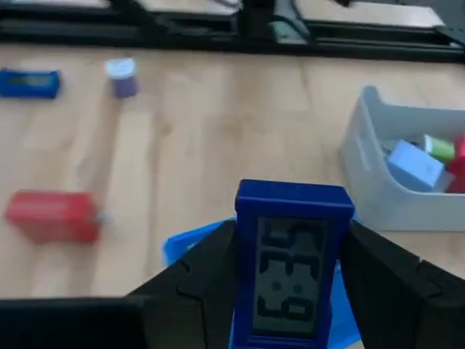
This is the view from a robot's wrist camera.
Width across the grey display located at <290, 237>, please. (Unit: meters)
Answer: 0.021 m
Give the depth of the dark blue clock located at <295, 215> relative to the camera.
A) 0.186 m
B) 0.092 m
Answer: B
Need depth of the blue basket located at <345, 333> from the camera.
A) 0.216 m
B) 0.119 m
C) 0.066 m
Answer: A
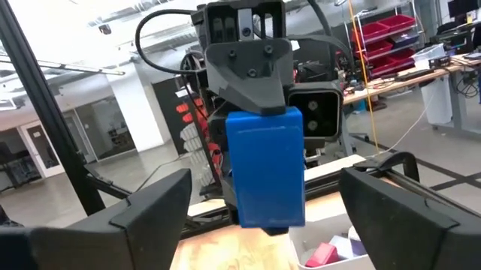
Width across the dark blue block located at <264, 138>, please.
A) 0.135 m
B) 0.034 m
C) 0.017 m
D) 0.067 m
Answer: B
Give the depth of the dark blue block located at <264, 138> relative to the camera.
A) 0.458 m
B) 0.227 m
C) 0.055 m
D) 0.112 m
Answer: D
